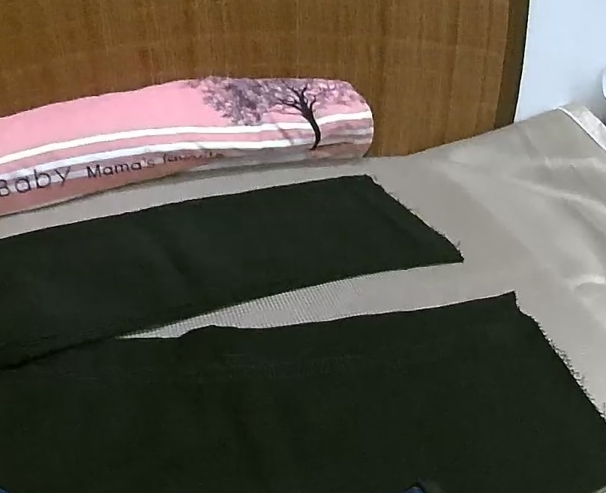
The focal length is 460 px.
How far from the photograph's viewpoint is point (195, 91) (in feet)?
1.91

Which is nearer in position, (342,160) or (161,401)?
(161,401)

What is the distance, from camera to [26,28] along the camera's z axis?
1.779ft

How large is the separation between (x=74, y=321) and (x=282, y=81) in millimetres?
447

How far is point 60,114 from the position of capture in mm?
517

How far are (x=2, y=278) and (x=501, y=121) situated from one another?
0.86 meters

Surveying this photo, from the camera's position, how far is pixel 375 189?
55.7cm

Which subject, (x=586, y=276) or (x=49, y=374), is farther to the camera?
(x=586, y=276)

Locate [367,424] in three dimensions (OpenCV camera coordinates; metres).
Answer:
(0.043, 0.107, 0.271)

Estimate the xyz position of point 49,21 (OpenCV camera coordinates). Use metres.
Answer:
(-0.336, -0.353, 0.550)

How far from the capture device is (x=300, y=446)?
0.833 ft

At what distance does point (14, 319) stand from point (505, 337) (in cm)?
40.5

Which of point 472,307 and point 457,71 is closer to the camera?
point 472,307

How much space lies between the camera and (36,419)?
0.25 metres

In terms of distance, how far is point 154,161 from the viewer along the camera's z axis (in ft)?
1.74

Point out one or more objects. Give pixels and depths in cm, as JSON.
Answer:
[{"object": "pants", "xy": [172, 413], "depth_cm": 26.6}]

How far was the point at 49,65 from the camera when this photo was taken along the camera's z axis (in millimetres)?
584

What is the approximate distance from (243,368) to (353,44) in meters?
0.58
